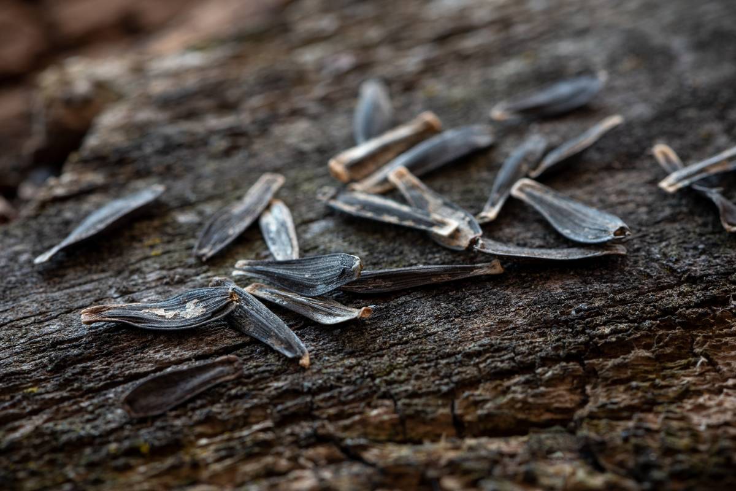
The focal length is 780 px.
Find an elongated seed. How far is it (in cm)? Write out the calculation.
Position in the image: (418, 276)
Edge pixels: (341, 288), (500, 266)
Span in pixels = sqrt((500 - 341)^2 + (288 - 266)^2) = 161 px
Real span ≈ 1.1 cm
Depth = focal length * real span / span in pixels = 780 * 1.1 / 161 = 5.3 cm
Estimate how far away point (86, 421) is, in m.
0.046
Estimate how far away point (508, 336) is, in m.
0.050
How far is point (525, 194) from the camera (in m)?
0.062
